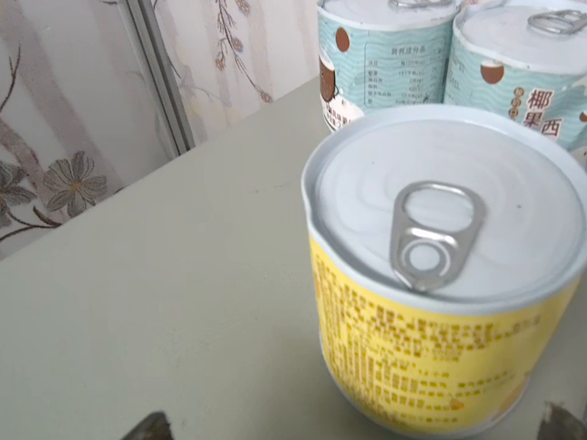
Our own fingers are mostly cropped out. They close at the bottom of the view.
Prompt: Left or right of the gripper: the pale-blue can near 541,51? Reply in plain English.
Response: With respect to the fingers, the pale-blue can near 541,51 is located on the right.

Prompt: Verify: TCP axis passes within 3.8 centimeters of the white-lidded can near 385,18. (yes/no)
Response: No.

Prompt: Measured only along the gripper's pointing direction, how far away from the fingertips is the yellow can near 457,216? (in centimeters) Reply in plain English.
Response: The axial distance from the jaws to the yellow can near 457,216 is 2.6 centimeters.

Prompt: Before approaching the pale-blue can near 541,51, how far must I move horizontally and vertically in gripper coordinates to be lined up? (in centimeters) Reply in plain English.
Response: To line the gripper up with the pale-blue can near 541,51 in its own frame, it should move 7.9 centimeters right and 6.4 centimeters up.

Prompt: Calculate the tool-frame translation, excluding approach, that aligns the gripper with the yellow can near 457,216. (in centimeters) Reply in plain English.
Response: To line the gripper up with the yellow can near 457,216 in its own frame, it should move 2.6 centimeters right and 4.0 centimeters up.

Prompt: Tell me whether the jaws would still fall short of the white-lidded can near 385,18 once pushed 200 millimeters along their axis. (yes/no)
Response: No.

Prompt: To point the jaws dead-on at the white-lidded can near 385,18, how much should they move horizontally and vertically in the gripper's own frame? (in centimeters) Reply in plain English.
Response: In the gripper's own frame, pointing the fingers straight at the white-lidded can near 385,18 calls for a shift of 1.7 centimeters right and 7.4 centimeters up.

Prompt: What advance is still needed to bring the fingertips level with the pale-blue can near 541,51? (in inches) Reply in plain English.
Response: The fingertips would draw level with the pale-blue can near 541,51 after a forward move of 4.5 inches.

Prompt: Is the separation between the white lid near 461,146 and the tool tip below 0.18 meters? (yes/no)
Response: Yes.

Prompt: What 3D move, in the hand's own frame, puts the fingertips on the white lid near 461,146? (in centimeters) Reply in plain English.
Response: Using the gripper's own axes, the move from the fingertips to the white lid near 461,146 is 3.3 centimeters right, 4.7 centimeters up and 5.4 centimeters forward.

